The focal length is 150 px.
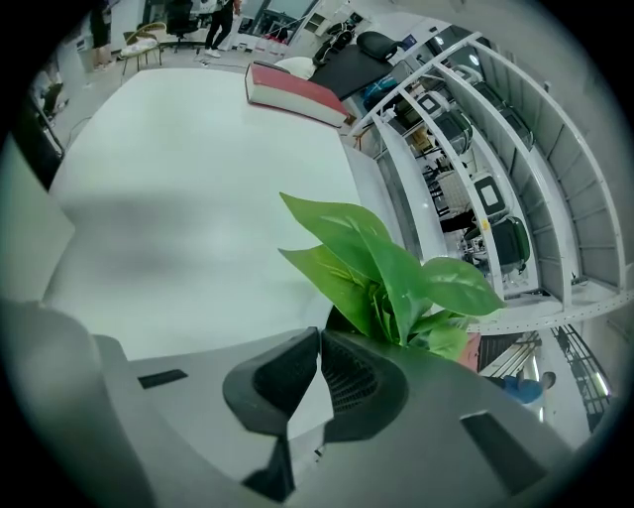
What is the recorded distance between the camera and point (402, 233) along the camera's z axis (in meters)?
1.654

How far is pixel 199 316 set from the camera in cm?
14.0

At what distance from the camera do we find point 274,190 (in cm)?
22.8

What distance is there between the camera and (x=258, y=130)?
9.15 inches

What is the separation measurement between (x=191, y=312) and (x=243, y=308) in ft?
0.206

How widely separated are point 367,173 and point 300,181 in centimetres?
170.9

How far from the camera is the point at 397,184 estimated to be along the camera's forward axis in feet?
5.449

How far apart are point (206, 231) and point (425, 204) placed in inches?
58.99

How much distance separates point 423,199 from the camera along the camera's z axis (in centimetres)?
112.1

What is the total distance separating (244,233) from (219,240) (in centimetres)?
3.4

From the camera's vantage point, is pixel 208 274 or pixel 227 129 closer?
pixel 208 274

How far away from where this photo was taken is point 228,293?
16.3cm

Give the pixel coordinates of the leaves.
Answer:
(386, 273)

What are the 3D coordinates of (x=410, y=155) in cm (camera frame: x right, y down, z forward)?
(100.1, -109.8, 131.8)

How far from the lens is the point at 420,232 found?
3.042ft

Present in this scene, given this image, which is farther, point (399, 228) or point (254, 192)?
point (399, 228)

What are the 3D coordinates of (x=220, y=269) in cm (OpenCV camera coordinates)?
(-12.3, 1.8, 16.4)

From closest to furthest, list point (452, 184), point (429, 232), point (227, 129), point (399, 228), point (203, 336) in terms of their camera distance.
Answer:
1. point (203, 336)
2. point (227, 129)
3. point (429, 232)
4. point (399, 228)
5. point (452, 184)
